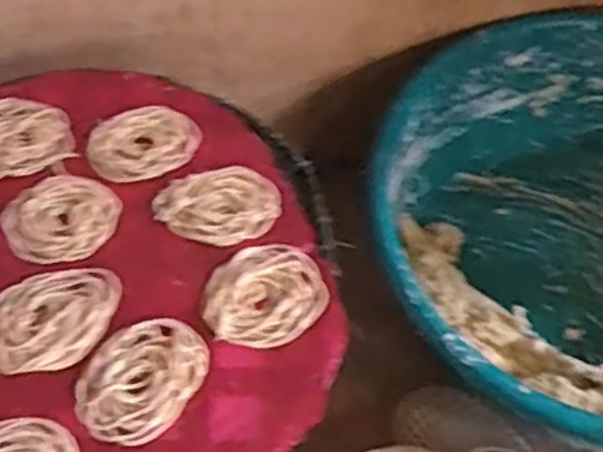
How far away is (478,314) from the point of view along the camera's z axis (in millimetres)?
744

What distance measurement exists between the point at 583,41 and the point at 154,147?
47.8 centimetres

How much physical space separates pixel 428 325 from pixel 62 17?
38.7cm

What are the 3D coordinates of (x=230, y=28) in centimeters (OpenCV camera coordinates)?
(-6.3, -17.6, 73.7)

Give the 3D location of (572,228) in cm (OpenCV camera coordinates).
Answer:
(29.7, 0.3, 88.9)

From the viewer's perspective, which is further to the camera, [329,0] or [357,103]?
[357,103]

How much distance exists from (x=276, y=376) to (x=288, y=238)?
104 mm

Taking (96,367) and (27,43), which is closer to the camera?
(96,367)

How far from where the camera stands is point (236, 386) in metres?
0.515

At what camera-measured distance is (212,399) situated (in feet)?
1.681

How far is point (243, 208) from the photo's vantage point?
23.08 inches

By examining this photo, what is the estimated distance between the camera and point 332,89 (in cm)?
83.4

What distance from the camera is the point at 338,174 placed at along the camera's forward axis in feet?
2.930

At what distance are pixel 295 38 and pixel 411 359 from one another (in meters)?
0.324

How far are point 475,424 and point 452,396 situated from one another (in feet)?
0.124

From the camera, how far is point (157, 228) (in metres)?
0.584

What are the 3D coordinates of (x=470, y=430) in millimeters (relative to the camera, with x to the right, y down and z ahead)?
(145, 175, 709)

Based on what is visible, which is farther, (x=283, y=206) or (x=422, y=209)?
(x=422, y=209)

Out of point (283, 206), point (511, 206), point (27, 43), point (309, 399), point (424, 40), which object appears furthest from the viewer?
point (511, 206)

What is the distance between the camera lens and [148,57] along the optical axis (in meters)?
0.738

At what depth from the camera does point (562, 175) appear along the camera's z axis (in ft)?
3.004

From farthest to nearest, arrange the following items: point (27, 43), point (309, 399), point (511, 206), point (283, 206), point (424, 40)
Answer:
point (511, 206)
point (424, 40)
point (27, 43)
point (283, 206)
point (309, 399)

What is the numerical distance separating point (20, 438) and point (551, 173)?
2.091 feet
